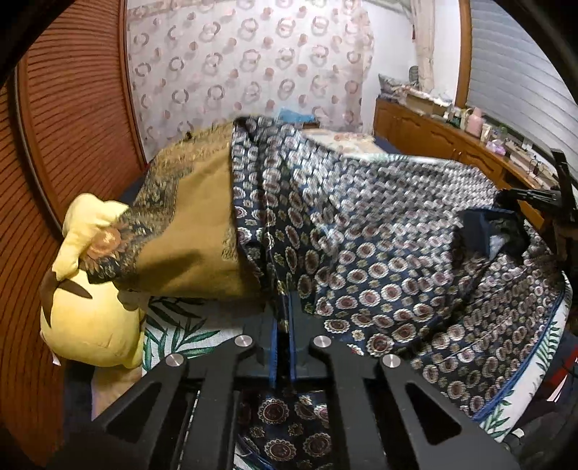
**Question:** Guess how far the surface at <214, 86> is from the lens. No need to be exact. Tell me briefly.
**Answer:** 1.5 metres, roughly.

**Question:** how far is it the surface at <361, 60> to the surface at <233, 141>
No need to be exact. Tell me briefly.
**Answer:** Looks like 2.3 metres.

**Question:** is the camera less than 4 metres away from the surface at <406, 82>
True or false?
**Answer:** true

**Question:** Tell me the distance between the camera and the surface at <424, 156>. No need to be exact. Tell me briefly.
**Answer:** Estimated at 1.5 metres.

